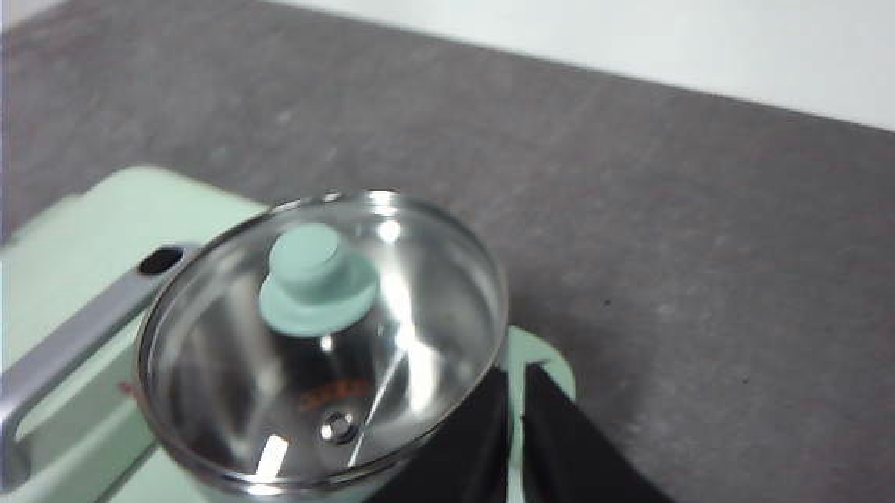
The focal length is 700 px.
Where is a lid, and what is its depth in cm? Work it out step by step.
Position in the image: (320, 336)
Edge pixels: (177, 459), (454, 221)
Apparent size = √((454 − 177)² + (459 − 221)²) = 365 px
Real size ≈ 15.3 cm
Distance = focal length × real size ÷ apparent size = 700 × 15.3 ÷ 365 = 29.3 cm
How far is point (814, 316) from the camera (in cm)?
48.0
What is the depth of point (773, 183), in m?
0.585
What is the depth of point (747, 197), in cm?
57.3
